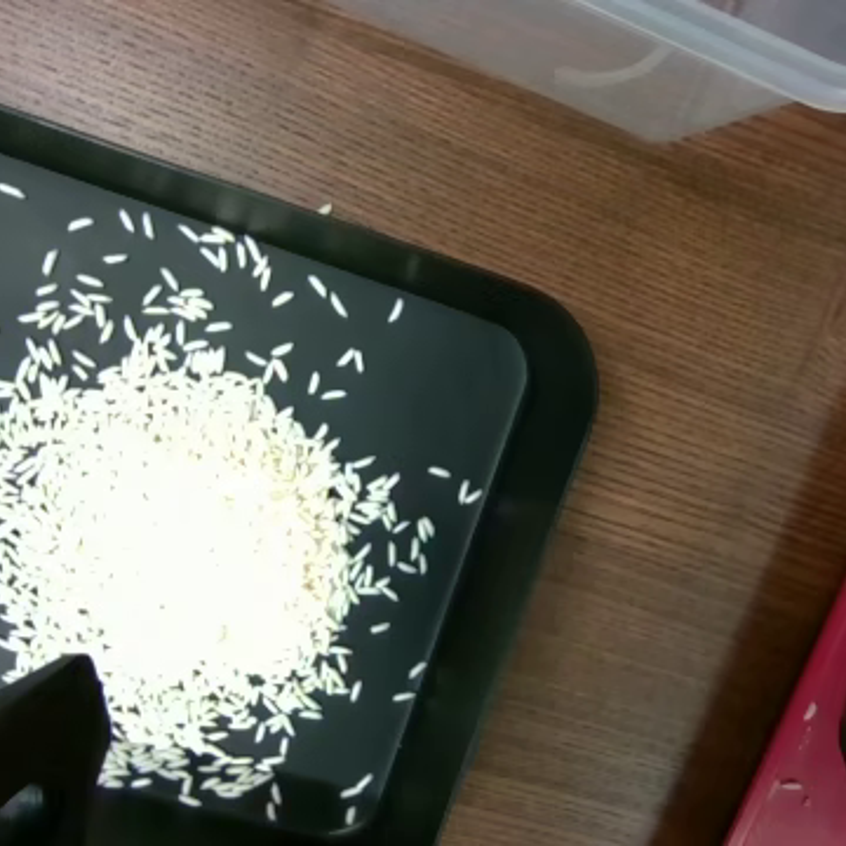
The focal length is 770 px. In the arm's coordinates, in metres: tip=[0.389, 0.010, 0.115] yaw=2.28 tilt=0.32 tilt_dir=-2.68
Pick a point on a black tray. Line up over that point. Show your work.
Black tray: at (504, 379)
Spot straight below the gripper: (441, 480)
Error right in the picture ≈ 0.018 m
Error up in the picture ≈ 0.028 m
Picture right, in the arm's axes = (cos(yaw), sin(yaw)) = (cos(2.28), sin(2.28)) = (-0.651, 0.759)
Picture up, in the arm's axes = (-sin(yaw), cos(yaw)) = (-0.759, -0.651)
Move = error right × picture right + error up × picture up = 0.018 × (-0.651, 0.759) + 0.028 × (-0.759, -0.651) = (-0.033, -0.005) m
New position = tip + move = (0.389, 0.010) + (-0.033, -0.005) = (0.356, 0.005) m
Distance to move = √((-0.033)² + (-0.005)²) = 0.033 m
Lined up to begin with (within 0.02 m)? 0.033 ≥ 0.02, so no
